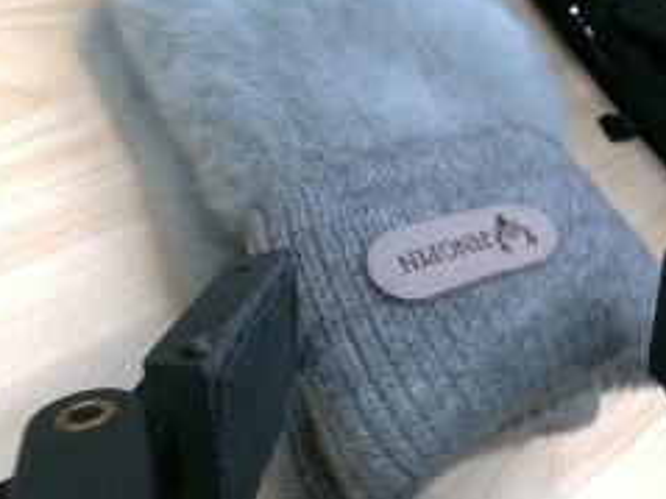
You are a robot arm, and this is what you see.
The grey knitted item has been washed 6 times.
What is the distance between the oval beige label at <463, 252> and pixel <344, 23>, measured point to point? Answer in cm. It's about 8.8 cm.
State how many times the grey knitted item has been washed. The grey knitted item has been washed 6 times.
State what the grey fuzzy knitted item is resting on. The grey fuzzy knitted item is resting on a light wooden surface.
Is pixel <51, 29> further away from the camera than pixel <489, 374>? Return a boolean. True
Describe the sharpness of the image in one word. Blurry
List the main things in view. Grey fuzzy knitwear, oval tag, black gripper, wooden surface, black object
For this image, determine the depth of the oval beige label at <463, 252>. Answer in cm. Depth: 11.0 cm.
